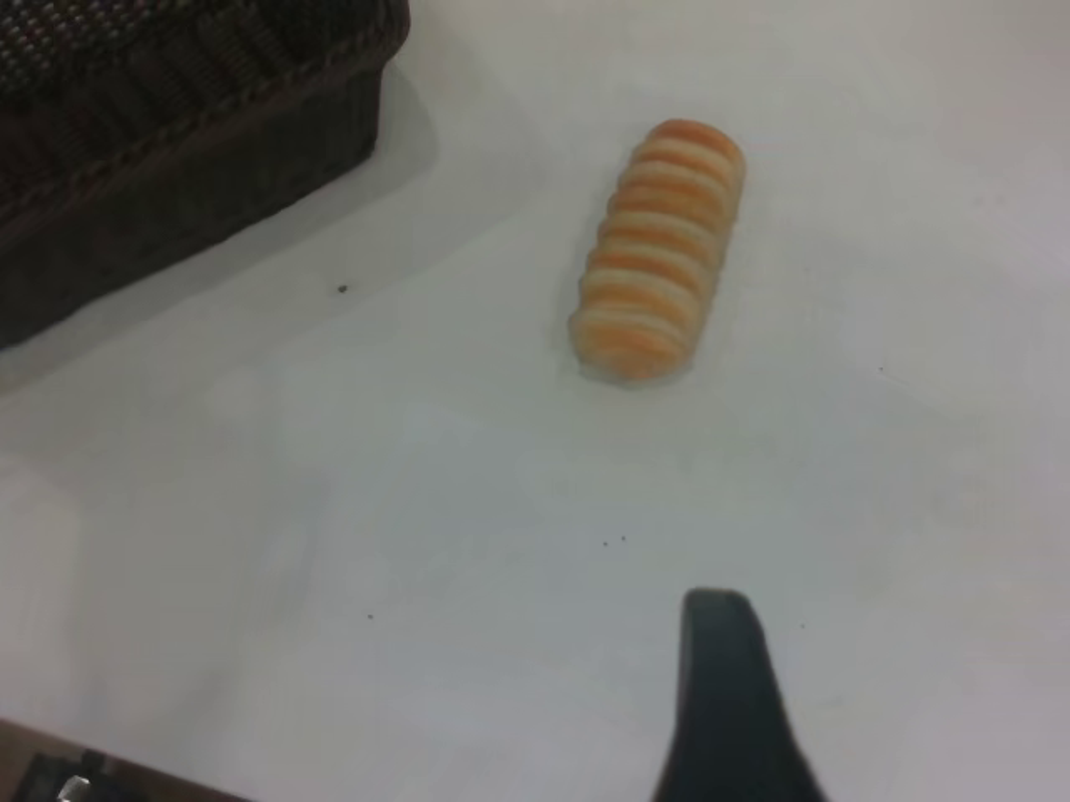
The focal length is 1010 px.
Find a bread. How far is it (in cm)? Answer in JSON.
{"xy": [647, 284], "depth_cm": 47.9}
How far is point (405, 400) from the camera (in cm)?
50.4
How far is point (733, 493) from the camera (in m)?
0.480
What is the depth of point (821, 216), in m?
0.546
